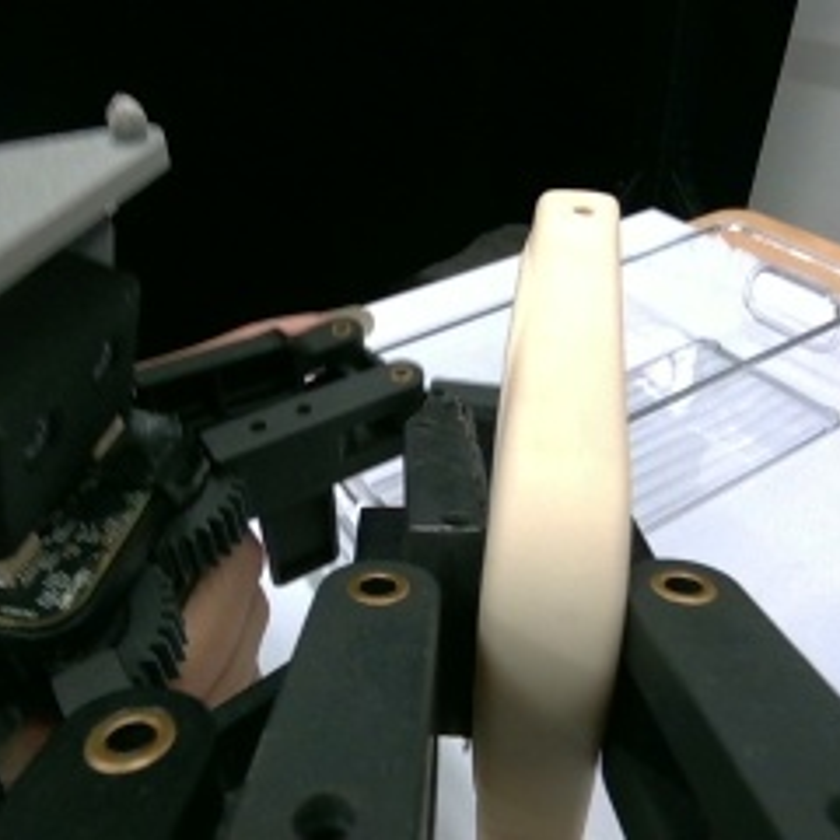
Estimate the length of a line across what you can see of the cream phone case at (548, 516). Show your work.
True size ≈ 1.3 cm
Edges: (492, 511), (628, 523)
Size in the image = √((628 − 492)² + (523 − 511)²) = 137 px
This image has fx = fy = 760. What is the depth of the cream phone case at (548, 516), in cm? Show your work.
Depth = focal length × true size ÷ size in the image = 760 × 1.3 ÷ 137 = 7.2 cm
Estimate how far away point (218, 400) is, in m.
0.178
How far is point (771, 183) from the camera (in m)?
1.651
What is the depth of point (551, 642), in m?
0.069
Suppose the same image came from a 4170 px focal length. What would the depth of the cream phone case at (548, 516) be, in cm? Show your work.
Depth = focal length × true size ÷ size in the image = 4170 × 1.3 ÷ 137 = 39.6 cm
